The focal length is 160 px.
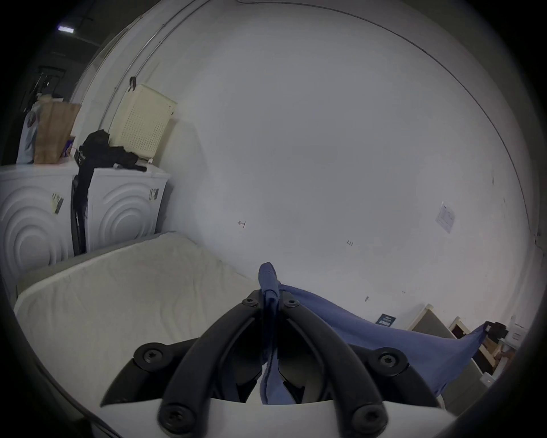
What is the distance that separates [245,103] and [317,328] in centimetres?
119.1

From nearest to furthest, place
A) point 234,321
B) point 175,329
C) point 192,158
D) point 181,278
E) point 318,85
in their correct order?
1. point 234,321
2. point 175,329
3. point 181,278
4. point 318,85
5. point 192,158

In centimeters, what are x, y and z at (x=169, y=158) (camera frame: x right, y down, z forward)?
(-81.3, -48.0, 104.3)

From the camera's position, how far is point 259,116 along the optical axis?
35.03 inches

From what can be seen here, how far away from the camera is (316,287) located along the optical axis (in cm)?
94.8

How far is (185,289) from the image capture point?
1.924ft

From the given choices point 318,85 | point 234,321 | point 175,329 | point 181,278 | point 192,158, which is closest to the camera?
point 234,321

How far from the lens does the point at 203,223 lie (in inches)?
40.91

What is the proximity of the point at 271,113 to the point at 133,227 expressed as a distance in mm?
1127

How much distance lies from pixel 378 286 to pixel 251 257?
87.0cm

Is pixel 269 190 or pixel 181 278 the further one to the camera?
pixel 269 190

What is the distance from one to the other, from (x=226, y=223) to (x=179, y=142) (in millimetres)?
742

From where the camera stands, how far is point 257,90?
2.836 feet

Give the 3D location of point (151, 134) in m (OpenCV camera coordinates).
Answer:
(-0.837, -0.581, 0.800)

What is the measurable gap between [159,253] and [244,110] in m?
0.994

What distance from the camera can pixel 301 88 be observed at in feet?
2.667

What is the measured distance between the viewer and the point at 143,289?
456 mm

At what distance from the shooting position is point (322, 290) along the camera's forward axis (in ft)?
3.090

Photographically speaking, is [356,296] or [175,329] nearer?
[175,329]

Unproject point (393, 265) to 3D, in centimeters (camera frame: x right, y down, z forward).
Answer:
(78.0, 29.6, 84.5)

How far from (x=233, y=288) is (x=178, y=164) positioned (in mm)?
953

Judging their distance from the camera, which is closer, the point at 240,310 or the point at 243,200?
the point at 240,310

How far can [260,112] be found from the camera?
884 mm
